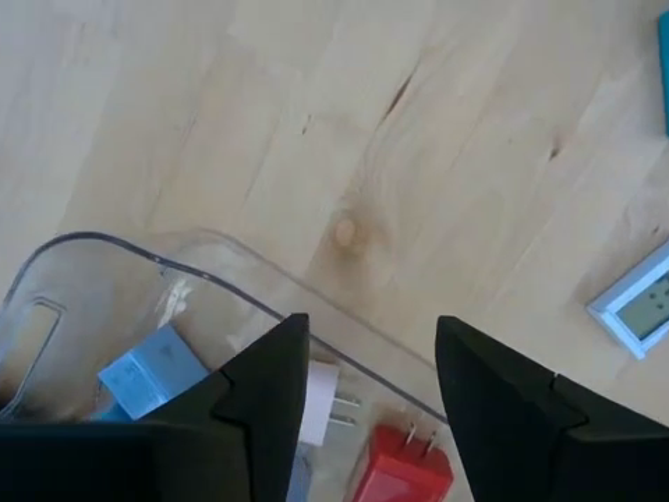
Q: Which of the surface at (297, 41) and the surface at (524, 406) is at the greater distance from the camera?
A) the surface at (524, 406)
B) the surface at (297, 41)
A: B
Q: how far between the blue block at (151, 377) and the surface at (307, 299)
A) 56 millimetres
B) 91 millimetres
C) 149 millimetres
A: B
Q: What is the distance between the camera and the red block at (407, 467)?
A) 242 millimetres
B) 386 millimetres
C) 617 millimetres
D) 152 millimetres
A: A
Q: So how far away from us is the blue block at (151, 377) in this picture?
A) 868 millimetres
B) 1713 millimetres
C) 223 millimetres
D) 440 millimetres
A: C
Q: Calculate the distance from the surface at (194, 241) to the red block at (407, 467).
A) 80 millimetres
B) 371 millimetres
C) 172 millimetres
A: C
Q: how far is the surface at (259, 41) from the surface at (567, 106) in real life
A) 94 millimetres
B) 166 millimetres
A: B
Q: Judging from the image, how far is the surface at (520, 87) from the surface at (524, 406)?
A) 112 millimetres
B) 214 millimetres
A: B
